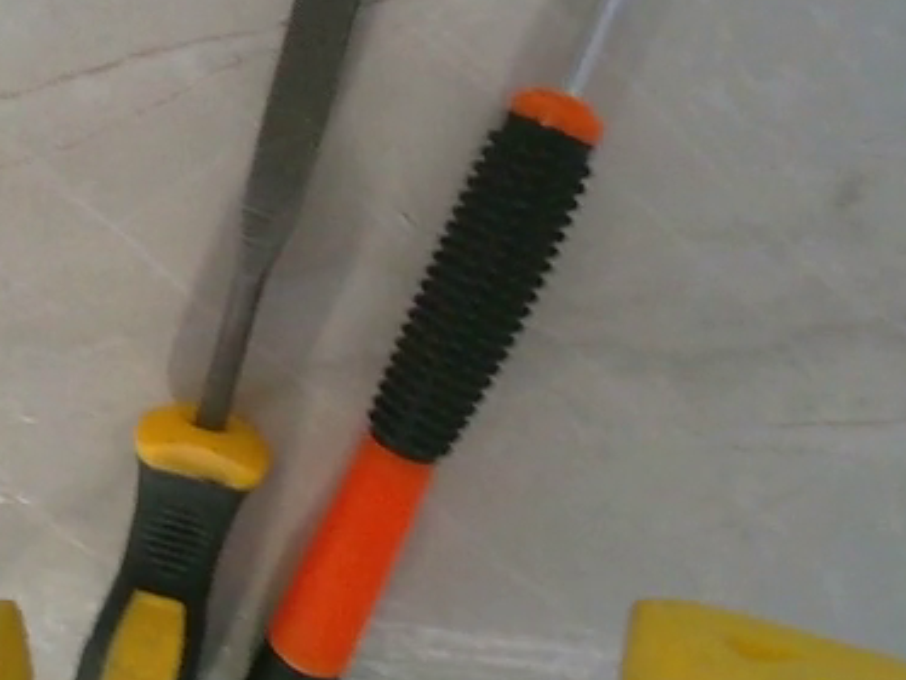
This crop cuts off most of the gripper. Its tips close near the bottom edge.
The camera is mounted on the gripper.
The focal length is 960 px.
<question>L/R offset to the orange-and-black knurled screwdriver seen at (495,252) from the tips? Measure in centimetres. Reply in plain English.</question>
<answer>Centering the tool tip on the orange-and-black knurled screwdriver seen at (495,252) calls for a sideways translation of 2.0 cm to the right.</answer>
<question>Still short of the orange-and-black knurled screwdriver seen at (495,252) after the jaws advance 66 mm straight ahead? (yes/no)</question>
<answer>no</answer>
